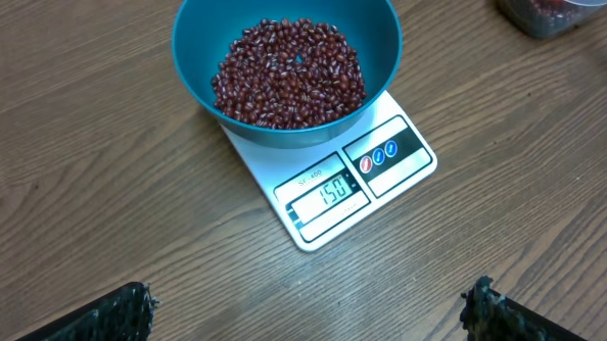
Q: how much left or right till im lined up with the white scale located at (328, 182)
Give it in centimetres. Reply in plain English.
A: The horizontal offset in the image from the tool tip to the white scale located at (328, 182) is 1.4 centimetres to the right.
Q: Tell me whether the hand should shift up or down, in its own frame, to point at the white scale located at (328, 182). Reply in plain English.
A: For pointing at the white scale located at (328, 182), the required vertical shift in gripper coordinates is down.
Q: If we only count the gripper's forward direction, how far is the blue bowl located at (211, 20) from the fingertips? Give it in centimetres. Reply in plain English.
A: The gripper's remaining advance to be level with the blue bowl located at (211, 20) is 23.2 centimetres.
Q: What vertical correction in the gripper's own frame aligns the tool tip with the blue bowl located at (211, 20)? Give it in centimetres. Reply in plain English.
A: For the arm to point straight at the blue bowl located at (211, 20), its up/down shift in the end effector's frame is 7.4 centimetres up.
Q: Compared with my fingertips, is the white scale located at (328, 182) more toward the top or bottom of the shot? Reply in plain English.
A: The white scale located at (328, 182) is nearer the top of the shot than the fingertips.
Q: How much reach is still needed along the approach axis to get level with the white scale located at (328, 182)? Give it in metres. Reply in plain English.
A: Along the tool axis, the white scale located at (328, 182) sits beyond the tool tip by 0.192 metres.
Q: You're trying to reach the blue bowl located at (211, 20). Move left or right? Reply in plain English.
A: Measured against the claw, the blue bowl located at (211, 20) lies left.
